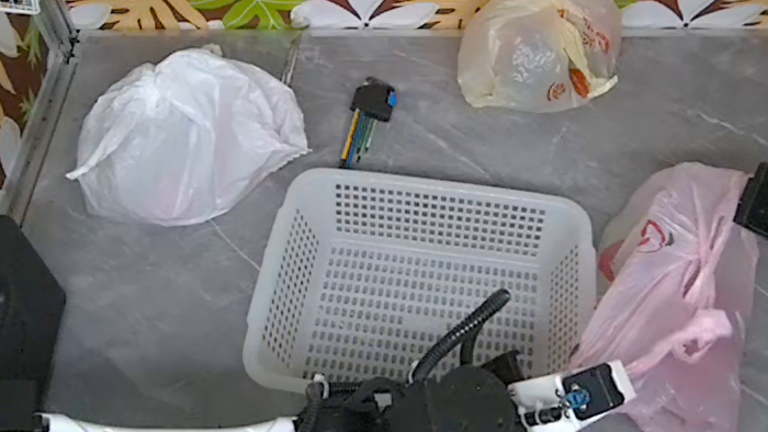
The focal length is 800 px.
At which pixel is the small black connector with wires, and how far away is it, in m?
(372, 104), 1.124 m
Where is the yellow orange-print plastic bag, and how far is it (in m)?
(548, 44), 1.068 m
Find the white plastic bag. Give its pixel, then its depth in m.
(227, 129), 0.966 m
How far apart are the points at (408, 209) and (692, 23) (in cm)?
60.1
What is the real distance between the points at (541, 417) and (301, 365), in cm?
39.2
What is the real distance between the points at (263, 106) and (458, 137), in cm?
27.9
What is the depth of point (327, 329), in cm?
92.8
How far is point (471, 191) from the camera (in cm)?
93.0
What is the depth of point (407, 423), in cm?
53.1
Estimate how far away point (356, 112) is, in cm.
111.7
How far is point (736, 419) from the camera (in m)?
0.808
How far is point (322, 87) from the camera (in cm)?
117.5
